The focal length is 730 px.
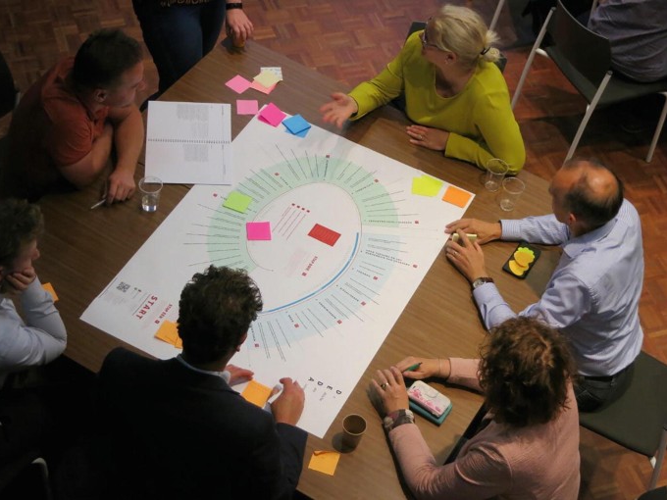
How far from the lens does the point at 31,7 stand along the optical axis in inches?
191

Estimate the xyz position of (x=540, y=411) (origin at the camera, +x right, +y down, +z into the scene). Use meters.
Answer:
(0.58, 0.45, 2.04)

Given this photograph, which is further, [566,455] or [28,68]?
[28,68]

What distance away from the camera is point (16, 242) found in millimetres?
2218

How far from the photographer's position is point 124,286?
8.33ft

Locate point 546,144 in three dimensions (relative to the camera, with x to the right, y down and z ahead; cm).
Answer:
(132, -65, 450)

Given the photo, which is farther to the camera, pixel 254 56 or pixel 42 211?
pixel 254 56

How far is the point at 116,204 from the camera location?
109 inches

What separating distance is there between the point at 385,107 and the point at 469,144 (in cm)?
46

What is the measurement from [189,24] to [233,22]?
0.21 meters

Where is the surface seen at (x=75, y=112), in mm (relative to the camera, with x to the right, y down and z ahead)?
(-946, -504, 2663)

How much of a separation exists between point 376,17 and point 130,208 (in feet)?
9.65

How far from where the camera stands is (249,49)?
3.41 metres

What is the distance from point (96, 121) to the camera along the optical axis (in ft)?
9.23

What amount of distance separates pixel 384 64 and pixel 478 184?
2020 mm

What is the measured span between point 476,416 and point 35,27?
386 cm

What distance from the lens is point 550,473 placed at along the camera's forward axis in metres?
2.11

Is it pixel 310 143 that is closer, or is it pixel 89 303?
pixel 89 303

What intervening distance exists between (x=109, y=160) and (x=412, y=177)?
1221mm

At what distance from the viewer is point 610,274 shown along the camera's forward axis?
2526 mm

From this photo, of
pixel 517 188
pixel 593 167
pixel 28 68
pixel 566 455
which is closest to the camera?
pixel 566 455

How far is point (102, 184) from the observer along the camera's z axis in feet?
9.28

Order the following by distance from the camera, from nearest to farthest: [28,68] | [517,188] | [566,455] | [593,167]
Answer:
[566,455], [593,167], [517,188], [28,68]
